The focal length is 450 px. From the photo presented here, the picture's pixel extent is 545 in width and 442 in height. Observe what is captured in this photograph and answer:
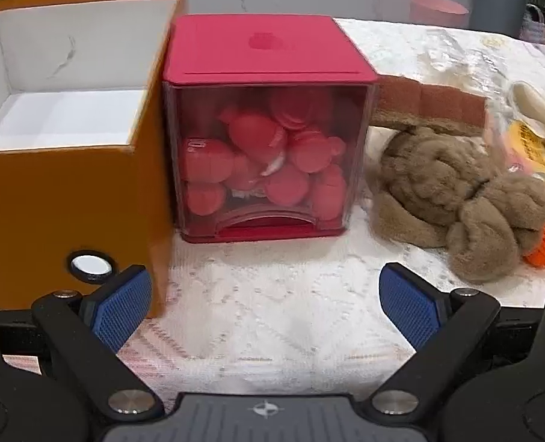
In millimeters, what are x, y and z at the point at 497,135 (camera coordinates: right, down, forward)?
(210, -75, 379)

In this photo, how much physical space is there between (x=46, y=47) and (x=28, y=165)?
289 millimetres

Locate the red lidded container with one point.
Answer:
[266, 135]

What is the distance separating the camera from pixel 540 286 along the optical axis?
287 mm

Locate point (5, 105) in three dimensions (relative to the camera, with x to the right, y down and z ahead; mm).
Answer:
(-275, -111, 396)

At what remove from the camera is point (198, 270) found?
11.43 inches

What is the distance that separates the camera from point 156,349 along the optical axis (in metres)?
0.248

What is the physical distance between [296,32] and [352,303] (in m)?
0.181

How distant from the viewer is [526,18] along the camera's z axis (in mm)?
1643

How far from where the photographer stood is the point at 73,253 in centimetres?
21.7

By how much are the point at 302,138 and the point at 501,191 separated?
13.9 cm

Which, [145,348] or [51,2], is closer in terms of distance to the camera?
[145,348]

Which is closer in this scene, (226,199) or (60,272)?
(60,272)

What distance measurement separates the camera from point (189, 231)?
0.298 meters

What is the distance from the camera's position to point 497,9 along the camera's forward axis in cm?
153.6

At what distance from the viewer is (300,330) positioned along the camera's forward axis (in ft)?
0.868

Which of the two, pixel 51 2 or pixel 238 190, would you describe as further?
pixel 51 2

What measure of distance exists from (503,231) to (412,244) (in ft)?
0.221
